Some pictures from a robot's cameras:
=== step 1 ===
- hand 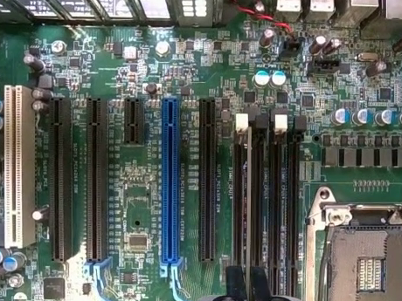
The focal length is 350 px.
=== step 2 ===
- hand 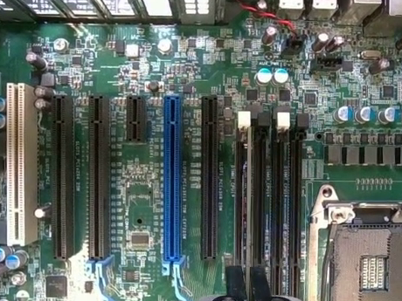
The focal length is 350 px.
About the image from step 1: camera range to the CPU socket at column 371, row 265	190 mm
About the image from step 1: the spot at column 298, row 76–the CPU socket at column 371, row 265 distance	118 mm
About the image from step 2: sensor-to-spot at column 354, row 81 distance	196 mm
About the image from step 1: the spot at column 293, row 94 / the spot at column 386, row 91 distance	55 mm
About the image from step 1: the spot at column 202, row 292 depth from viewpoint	193 mm
